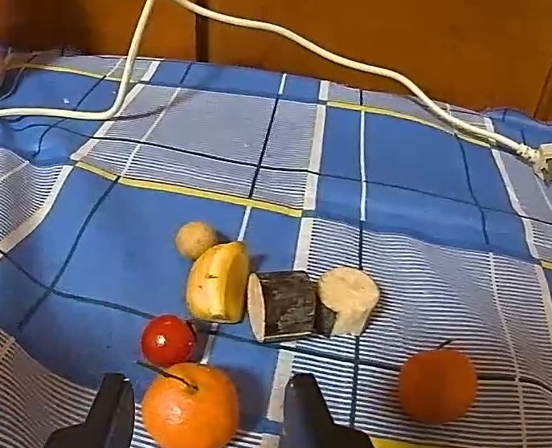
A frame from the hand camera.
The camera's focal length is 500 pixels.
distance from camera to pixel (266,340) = 241 millimeters
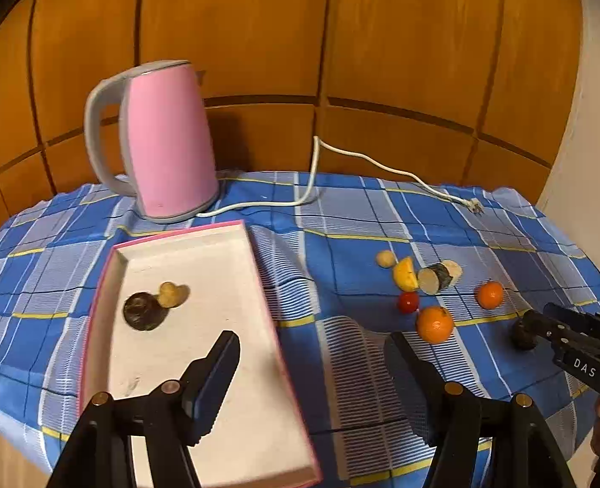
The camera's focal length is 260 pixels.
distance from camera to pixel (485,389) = 180 millimeters
